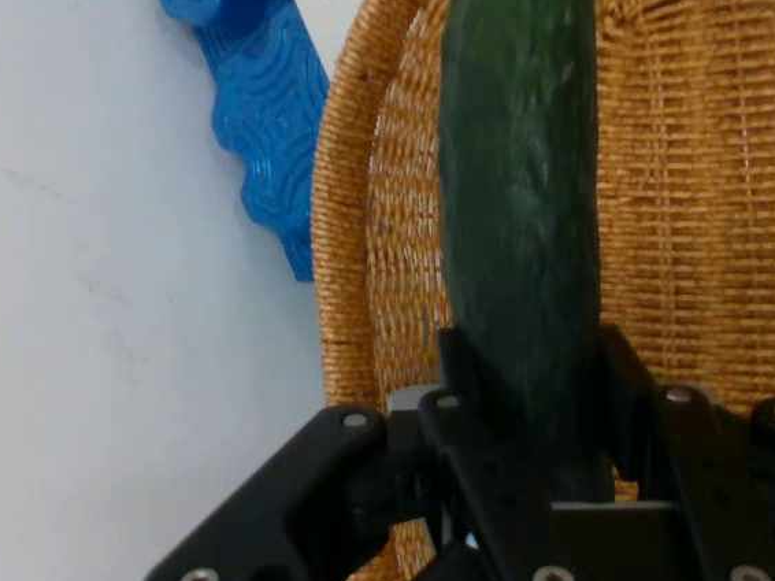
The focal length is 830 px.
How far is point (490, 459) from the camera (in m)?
0.122
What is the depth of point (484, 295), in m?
0.165
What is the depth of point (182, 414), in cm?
68.4
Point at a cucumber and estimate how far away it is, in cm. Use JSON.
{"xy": [519, 54], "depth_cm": 15.2}
